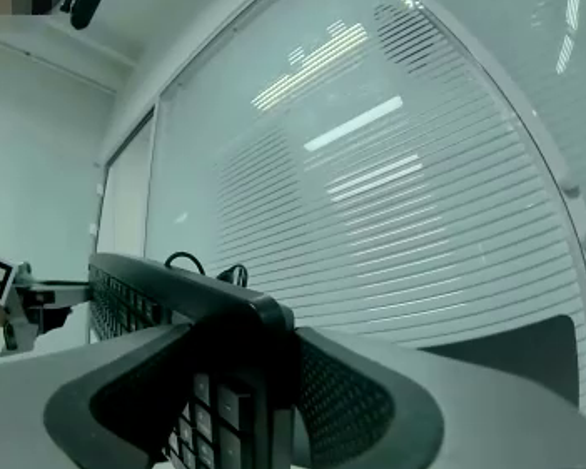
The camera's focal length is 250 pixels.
A string stretched from point (15, 256) to point (67, 222) would measure 0.45 metres.
Point (156, 2) appears at a camera distance of 1.38 metres.
The estimated depth of point (131, 159) from the camera is 1.46 metres.
The real-world distance between point (131, 159) and point (156, 2) is approximately 1.44 metres.
The direct distance between point (117, 74) and point (391, 337) works out to 2.98 metres.
Point (15, 256) and point (117, 74) differ in depth, and the closer of them is point (15, 256).
